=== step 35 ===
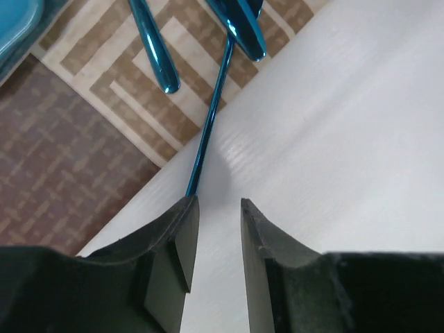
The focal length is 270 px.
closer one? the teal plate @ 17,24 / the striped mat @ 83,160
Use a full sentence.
In the comparison between the teal plate @ 17,24 and the striped mat @ 83,160, the closer to the camera is the teal plate.

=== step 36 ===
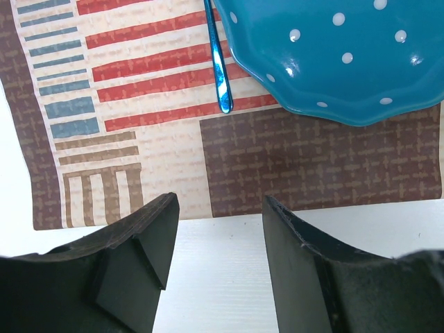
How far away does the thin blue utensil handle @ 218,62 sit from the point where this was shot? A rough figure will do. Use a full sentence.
In camera coordinates, the thin blue utensil handle @ 218,62 has a depth of 210 mm.

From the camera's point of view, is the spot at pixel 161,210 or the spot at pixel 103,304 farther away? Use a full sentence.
Of the spot at pixel 103,304 and the spot at pixel 161,210, the one farther from the camera is the spot at pixel 161,210.

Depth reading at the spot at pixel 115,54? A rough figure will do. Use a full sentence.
The depth of the spot at pixel 115,54 is 218 mm.

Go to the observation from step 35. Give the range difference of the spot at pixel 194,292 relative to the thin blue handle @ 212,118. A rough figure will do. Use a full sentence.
Compared with the thin blue handle @ 212,118, the spot at pixel 194,292 is farther from the lens by 39 mm.

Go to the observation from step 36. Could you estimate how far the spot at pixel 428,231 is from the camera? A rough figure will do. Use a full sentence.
The spot at pixel 428,231 appears at a camera distance of 222 mm.

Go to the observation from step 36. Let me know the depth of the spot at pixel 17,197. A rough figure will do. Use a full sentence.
The camera's distance to the spot at pixel 17,197 comes out to 259 mm.

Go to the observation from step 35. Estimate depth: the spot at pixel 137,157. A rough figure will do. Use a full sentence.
The estimated depth of the spot at pixel 137,157 from the camera is 157 mm.

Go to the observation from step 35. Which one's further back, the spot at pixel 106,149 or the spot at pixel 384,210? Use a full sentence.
Seen from the camera, of the spot at pixel 106,149 and the spot at pixel 384,210 the further one is the spot at pixel 384,210.

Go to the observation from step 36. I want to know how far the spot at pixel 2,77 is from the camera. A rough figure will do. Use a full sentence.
The depth at the spot at pixel 2,77 is 233 mm.

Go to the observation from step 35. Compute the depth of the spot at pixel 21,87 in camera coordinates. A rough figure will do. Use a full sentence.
The range from the camera to the spot at pixel 21,87 is 139 mm.

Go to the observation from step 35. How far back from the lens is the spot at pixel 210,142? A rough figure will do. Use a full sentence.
Seen from the camera, the spot at pixel 210,142 lies at a depth of 163 mm.

